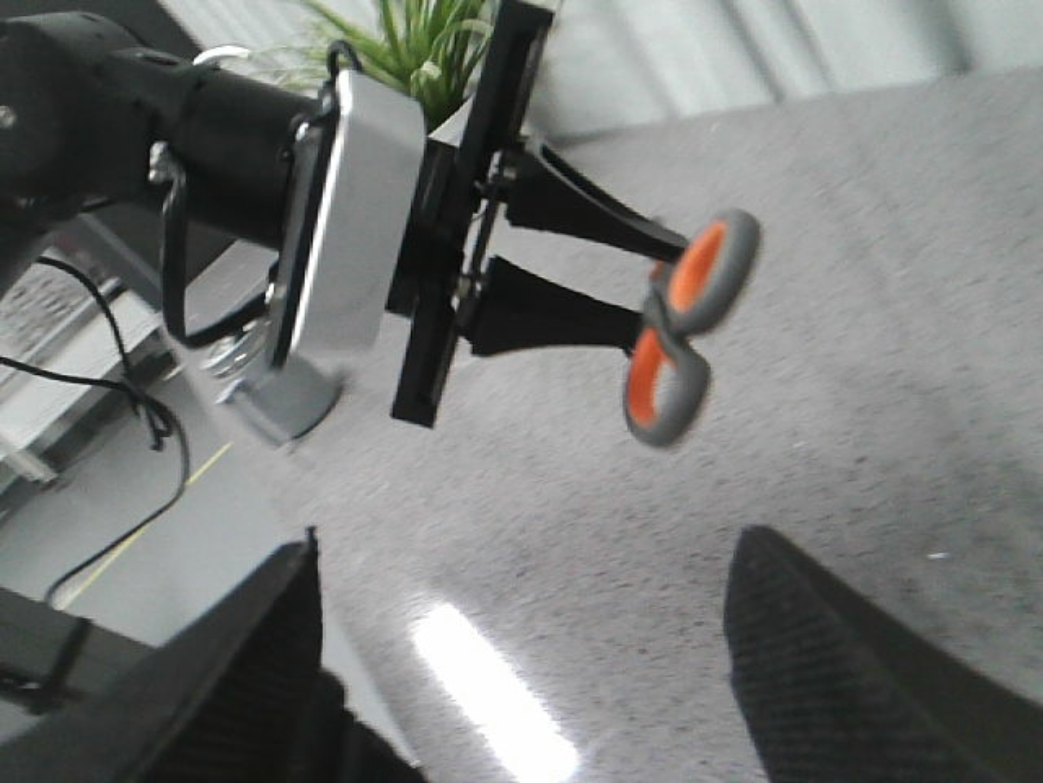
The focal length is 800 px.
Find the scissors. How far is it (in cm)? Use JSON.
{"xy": [693, 294], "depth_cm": 20.8}
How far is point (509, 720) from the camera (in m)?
0.423
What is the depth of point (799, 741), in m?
0.091
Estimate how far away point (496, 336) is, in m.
0.289
